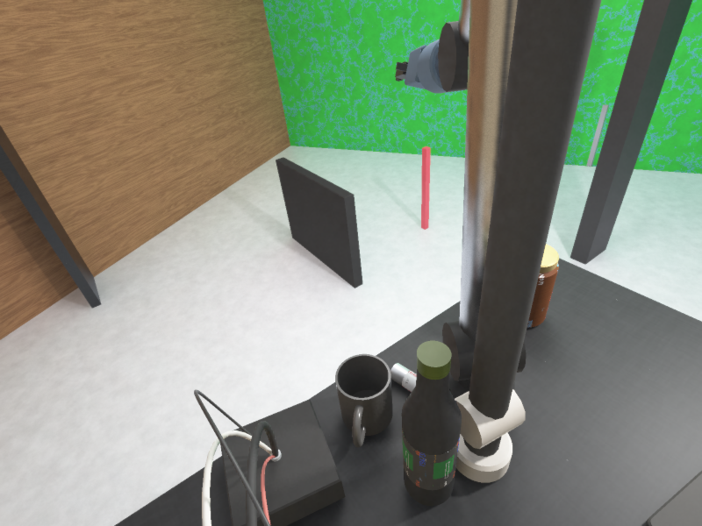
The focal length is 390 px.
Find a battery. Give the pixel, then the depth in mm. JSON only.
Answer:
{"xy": [404, 376], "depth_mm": 574}

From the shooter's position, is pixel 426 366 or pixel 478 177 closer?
pixel 426 366

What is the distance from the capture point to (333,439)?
0.531 metres

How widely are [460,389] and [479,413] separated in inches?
4.82

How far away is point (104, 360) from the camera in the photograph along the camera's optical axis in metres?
1.820

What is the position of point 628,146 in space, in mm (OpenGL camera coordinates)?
(1217, 509, -1706)

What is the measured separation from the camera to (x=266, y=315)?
1968 mm

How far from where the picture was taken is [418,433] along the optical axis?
37.6 cm

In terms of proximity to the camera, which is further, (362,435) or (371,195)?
(371,195)

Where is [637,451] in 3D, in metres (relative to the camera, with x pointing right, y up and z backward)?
(0.353, -0.233, -0.480)

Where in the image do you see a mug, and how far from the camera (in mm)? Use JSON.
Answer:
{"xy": [364, 384], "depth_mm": 577}

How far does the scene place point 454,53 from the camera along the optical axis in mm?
447

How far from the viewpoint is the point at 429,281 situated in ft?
6.746

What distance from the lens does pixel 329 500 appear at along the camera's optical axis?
18.01 inches

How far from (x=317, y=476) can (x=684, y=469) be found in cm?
43.3

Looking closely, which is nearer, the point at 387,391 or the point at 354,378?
the point at 387,391

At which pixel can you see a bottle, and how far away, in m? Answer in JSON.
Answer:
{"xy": [431, 428], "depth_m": 0.368}

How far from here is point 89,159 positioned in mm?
2251

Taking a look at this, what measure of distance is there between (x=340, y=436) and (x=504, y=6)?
1.687 feet

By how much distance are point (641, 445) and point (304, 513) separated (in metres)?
0.422
